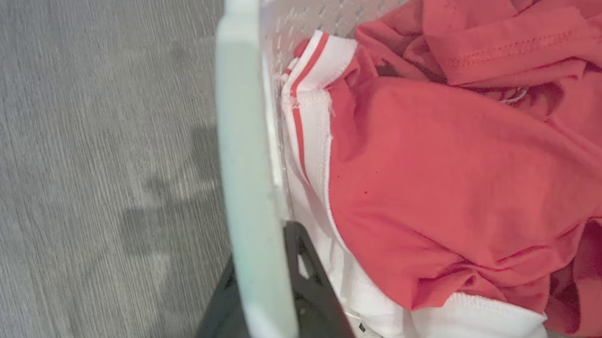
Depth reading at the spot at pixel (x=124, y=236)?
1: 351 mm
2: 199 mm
1
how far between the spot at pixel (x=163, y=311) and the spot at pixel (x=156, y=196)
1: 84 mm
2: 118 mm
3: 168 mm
2
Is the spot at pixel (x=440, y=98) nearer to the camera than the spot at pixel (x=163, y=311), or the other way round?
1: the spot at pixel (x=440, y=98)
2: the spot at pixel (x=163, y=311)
1
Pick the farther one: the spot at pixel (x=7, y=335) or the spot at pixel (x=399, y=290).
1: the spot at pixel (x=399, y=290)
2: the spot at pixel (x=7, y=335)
2
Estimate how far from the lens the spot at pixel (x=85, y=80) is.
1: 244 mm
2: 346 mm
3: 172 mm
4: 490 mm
2
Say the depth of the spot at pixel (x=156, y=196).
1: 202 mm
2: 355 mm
2
